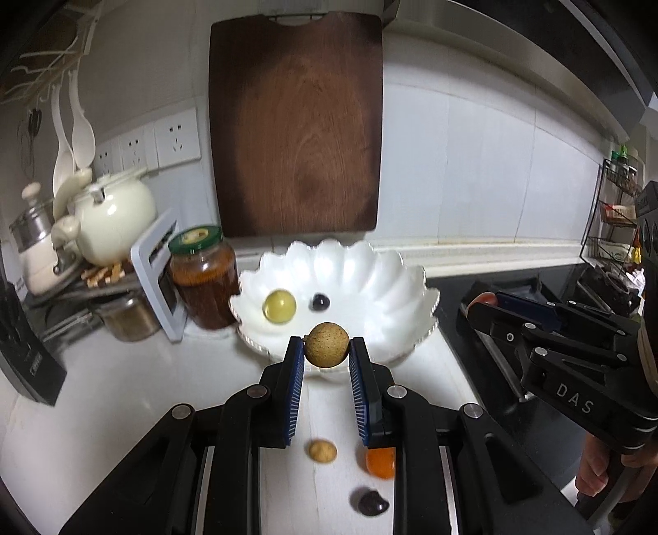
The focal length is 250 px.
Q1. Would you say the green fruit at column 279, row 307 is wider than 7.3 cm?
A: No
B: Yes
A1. A

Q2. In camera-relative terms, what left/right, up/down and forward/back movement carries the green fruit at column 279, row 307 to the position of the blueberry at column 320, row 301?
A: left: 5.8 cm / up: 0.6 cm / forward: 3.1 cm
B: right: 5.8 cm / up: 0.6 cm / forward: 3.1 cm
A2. B

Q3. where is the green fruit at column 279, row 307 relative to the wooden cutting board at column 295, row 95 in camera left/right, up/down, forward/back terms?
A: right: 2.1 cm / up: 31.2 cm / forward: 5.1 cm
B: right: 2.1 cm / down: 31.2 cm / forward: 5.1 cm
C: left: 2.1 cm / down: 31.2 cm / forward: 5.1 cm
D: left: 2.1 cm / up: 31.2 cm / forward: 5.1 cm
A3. C

